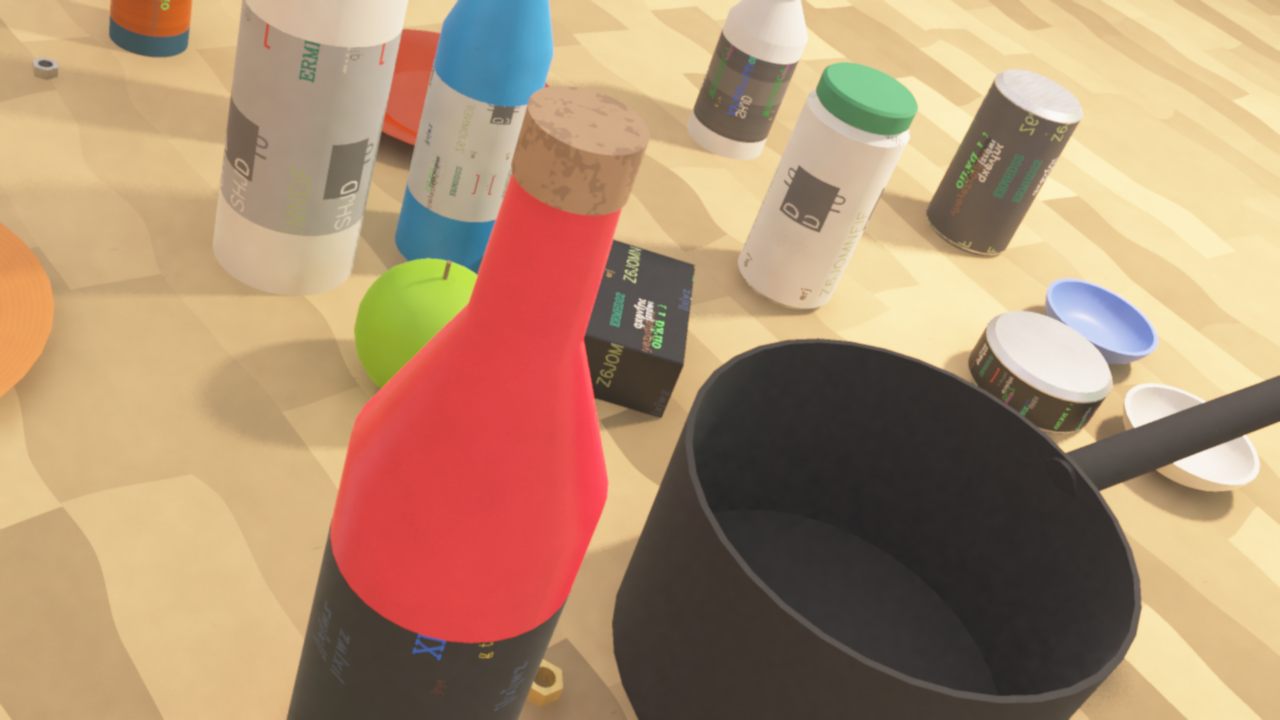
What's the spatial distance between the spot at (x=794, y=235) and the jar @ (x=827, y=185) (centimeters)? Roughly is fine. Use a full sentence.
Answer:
The straight-line distance between the spot at (x=794, y=235) and the jar @ (x=827, y=185) is 4 centimetres.
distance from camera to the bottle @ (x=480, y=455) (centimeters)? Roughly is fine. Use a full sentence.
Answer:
The bottle @ (x=480, y=455) is at a depth of 34 centimetres.
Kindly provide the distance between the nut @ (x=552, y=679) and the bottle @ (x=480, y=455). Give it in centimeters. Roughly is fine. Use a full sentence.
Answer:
As the crow flies, the nut @ (x=552, y=679) to the bottle @ (x=480, y=455) is 24 centimetres.
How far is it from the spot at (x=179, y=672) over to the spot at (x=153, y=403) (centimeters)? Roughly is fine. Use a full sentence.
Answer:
A straight line from the spot at (x=179, y=672) to the spot at (x=153, y=403) would be 15 centimetres long.
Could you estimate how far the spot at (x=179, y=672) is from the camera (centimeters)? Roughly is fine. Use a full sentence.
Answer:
From the lens, the spot at (x=179, y=672) is about 51 centimetres away.
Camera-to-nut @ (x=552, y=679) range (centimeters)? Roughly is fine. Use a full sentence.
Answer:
The depth of the nut @ (x=552, y=679) is 55 centimetres.
